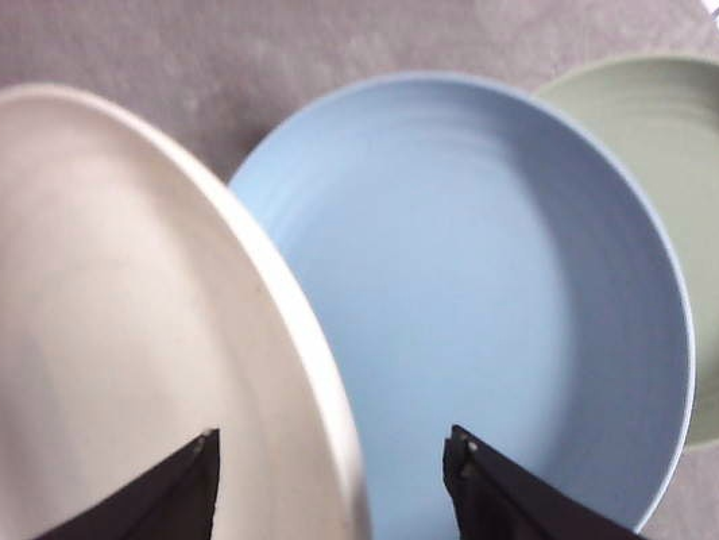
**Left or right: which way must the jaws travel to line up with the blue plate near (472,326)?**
right

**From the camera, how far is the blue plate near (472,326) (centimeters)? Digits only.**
23.3

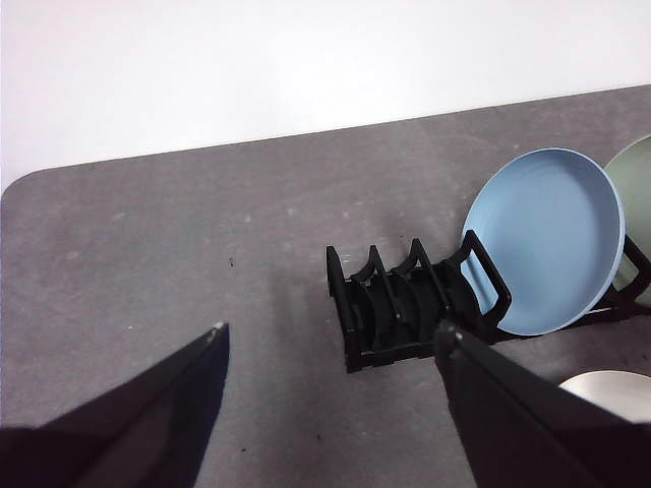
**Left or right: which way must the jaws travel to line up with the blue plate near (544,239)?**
right

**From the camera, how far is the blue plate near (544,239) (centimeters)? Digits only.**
50.1

